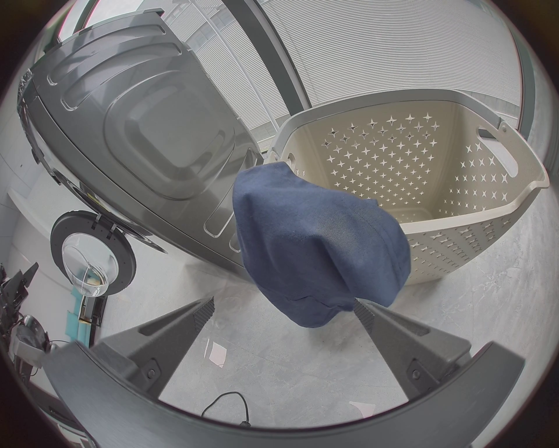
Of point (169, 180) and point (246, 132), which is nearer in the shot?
point (169, 180)

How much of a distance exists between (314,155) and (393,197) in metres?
0.28

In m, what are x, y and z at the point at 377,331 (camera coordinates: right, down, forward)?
(0.058, 0.064, 0.067)

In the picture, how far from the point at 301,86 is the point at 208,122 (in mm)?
508

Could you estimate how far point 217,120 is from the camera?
32.1 cm

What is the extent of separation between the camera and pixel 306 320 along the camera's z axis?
22.2 centimetres

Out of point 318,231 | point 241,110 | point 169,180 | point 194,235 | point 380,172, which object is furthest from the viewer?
point 241,110

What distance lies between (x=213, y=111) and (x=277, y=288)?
1.362 ft

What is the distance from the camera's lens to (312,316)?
0.21 m

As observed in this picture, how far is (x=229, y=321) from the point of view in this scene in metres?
0.47

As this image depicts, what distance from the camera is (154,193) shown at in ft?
0.68

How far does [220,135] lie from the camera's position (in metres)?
0.33

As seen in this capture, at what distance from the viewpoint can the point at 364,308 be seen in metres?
0.08

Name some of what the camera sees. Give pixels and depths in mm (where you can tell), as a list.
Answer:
- cloth (314, 245): 94 mm
- thin cable (245, 404)

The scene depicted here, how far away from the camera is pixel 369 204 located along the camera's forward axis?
0.11 metres

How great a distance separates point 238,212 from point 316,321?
9.09 inches

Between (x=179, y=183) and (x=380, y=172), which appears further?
(x=380, y=172)

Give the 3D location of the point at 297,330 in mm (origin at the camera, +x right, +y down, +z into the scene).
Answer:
(50, 296, 364)
